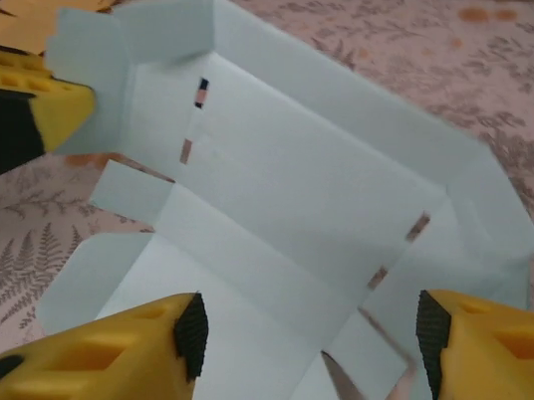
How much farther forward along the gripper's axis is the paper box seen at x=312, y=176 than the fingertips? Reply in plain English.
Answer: For the fingertips to be even with the paper box seen at x=312, y=176, the arm must advance 12.4 cm.
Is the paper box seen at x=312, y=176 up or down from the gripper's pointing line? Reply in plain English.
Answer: In the gripper's own frame, pointing straight at the paper box seen at x=312, y=176 requires the gripper to move down.
